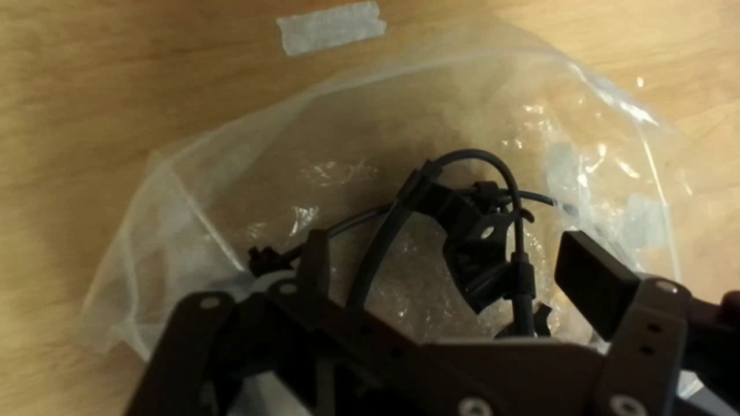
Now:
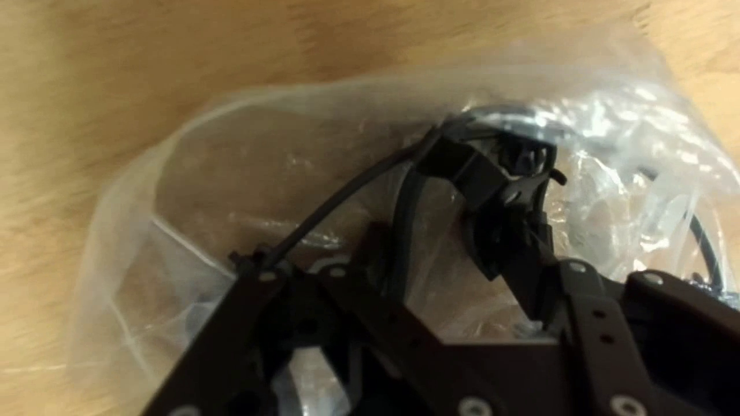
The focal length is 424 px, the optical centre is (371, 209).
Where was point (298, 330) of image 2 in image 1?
on the gripper
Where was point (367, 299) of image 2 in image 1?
on the gripper
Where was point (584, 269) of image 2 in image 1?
on the gripper
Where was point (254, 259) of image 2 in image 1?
moved
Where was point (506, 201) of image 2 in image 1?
moved
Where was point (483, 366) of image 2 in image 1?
on the gripper
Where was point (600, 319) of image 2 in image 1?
on the gripper
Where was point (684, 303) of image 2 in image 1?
on the gripper
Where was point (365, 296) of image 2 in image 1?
on the gripper
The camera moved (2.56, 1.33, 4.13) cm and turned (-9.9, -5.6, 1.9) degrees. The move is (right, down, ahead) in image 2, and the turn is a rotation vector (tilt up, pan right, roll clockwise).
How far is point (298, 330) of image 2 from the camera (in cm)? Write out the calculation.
Same point in image 1: it moves with the camera, so can't triangulate
Estimated depth ≈ 11.2 cm
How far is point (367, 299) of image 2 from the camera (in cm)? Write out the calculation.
Same point in image 1: it moves with the camera, so can't triangulate
Estimated depth ≈ 10.5 cm
